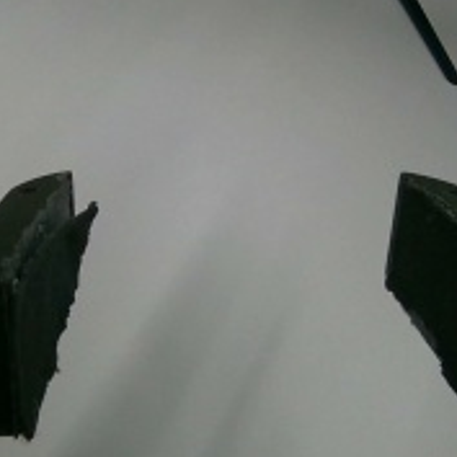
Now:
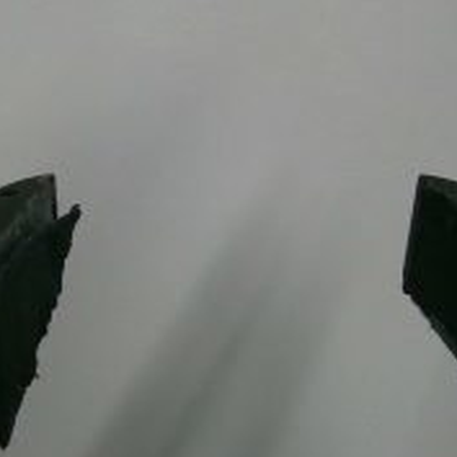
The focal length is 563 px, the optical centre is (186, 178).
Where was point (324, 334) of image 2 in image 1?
[298, 341]
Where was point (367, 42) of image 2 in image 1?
[332, 87]
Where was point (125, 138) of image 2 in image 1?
[119, 169]
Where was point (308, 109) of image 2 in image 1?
[281, 145]
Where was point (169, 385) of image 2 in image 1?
[162, 387]
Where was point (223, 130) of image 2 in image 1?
[206, 163]
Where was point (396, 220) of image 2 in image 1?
[359, 242]
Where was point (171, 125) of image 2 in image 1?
[161, 158]
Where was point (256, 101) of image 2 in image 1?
[236, 138]
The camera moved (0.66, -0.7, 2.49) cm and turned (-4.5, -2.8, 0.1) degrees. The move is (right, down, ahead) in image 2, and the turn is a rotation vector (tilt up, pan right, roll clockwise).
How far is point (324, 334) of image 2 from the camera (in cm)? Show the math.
In image 1: (298, 341)
Lens distortion: small
Without the rotation = (298, 341) rotated by (4.5, 2.8, -0.1) degrees = (325, 295)
Parallax in y = 295 - 334 = -39 px
Pixels from centre = 295 - 178 = 117 px
Depth = (focal length × move down - pixels from centre × move ahead) / parallax = (563 × (-0.7) - 117 × 2.49) / (-39) = (-394.1 - 291.33) / (-39) = -685.43 / (-39) = 17.6 cm
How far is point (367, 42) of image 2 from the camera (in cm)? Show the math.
In image 1: (332, 87)
Lens distortion: small
Without the rotation = (332, 87) rotated by (4.5, 2.8, -0.1) degrees = (364, 39)
Parallax in x = 364 - 367 = -3 px, too small to triangulate
Depth ≈ 24.2 cm
